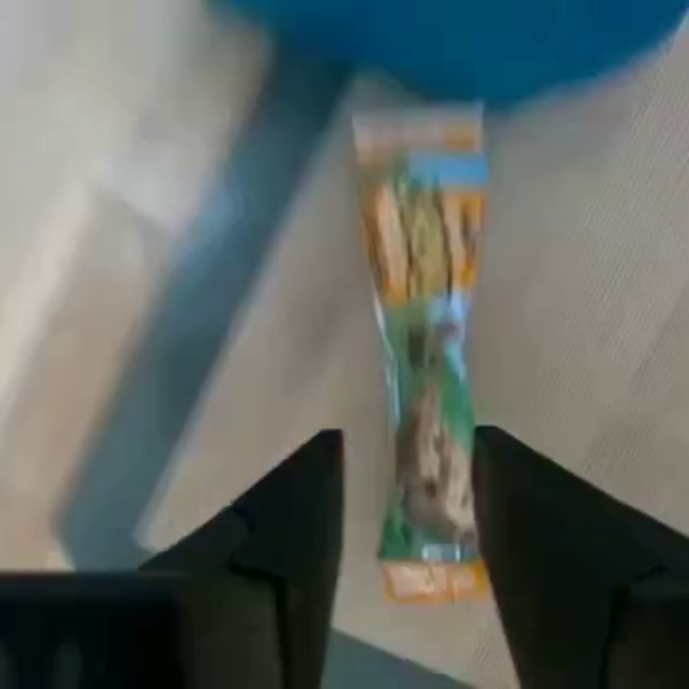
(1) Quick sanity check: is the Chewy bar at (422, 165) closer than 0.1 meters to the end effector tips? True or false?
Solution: True.
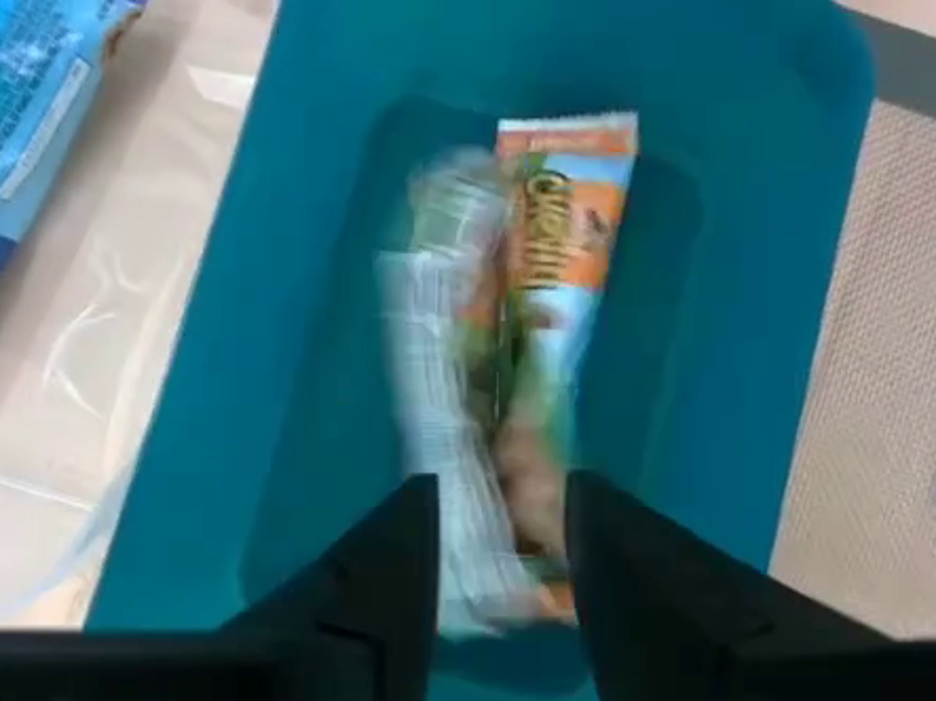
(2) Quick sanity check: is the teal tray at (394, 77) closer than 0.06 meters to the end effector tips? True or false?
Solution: False.
